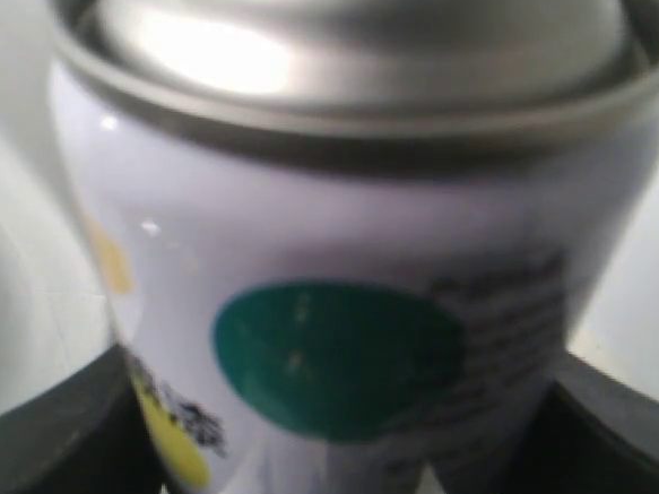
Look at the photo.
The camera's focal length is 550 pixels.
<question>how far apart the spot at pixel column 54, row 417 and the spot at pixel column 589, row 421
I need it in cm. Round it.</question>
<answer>Around 7 cm.</answer>
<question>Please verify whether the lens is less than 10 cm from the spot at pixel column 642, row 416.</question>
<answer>Yes</answer>
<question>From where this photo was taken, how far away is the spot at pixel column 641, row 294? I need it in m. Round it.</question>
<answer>Roughly 0.19 m from the viewpoint.</answer>
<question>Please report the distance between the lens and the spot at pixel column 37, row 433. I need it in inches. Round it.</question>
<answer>About 3 in from the camera.</answer>
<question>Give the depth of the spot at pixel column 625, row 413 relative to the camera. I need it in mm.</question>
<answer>Depth: 75 mm.</answer>
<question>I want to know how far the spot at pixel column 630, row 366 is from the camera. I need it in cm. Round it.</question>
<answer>The camera is 20 cm from the spot at pixel column 630, row 366.</answer>
